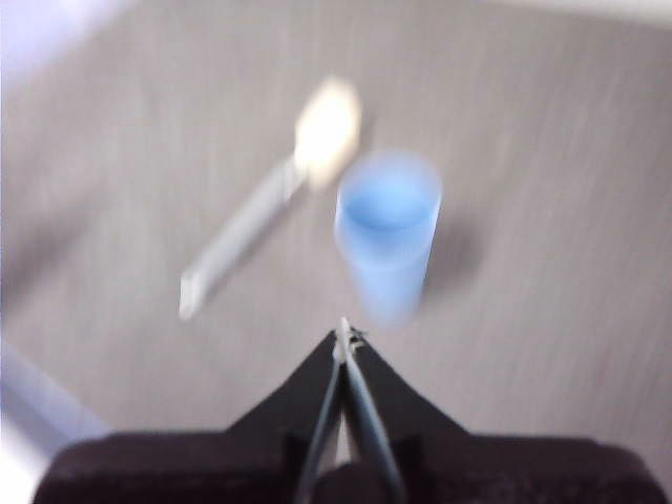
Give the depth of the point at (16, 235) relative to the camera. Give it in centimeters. It's roughly 59.4 cm from the lens.
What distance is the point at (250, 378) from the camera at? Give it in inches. 17.1 in or so.
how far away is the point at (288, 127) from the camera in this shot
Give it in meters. 0.670 m from the camera.
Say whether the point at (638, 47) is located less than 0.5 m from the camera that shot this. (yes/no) No.
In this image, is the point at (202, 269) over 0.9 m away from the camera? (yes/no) No.
